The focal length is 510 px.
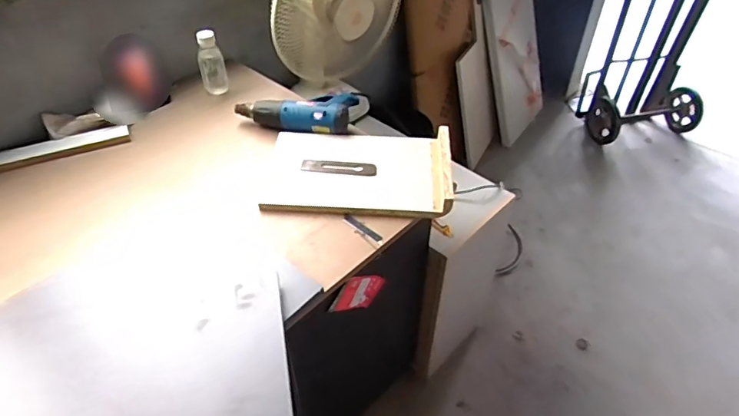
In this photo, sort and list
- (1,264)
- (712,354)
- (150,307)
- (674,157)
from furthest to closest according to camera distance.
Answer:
(674,157), (712,354), (1,264), (150,307)

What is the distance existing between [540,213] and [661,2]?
990mm

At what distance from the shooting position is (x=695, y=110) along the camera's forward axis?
7.051ft

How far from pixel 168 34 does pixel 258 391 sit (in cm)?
96.6

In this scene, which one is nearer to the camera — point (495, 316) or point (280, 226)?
point (280, 226)

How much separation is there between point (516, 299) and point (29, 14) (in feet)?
5.18

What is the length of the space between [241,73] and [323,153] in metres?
0.45

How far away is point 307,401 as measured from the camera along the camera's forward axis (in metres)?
1.24

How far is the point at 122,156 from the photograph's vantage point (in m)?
1.14

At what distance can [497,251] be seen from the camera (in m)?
1.69

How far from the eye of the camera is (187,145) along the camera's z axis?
45.90 inches

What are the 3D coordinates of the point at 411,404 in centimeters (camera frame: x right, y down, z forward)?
(12.3, 57.8, 149.1)

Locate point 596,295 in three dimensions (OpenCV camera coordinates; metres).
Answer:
(0.781, 0.300, 1.749)

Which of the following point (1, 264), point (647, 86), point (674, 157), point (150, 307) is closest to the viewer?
point (150, 307)

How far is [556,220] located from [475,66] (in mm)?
696

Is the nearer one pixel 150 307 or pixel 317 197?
pixel 150 307

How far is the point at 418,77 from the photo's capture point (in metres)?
1.92

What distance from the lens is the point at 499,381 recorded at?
1.61 metres

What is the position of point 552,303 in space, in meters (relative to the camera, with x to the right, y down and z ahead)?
(0.635, 0.332, 1.763)

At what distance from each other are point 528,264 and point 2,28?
168.1 centimetres

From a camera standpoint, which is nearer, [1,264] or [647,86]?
[1,264]

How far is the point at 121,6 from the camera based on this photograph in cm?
117.3

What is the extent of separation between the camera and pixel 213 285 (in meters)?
0.84
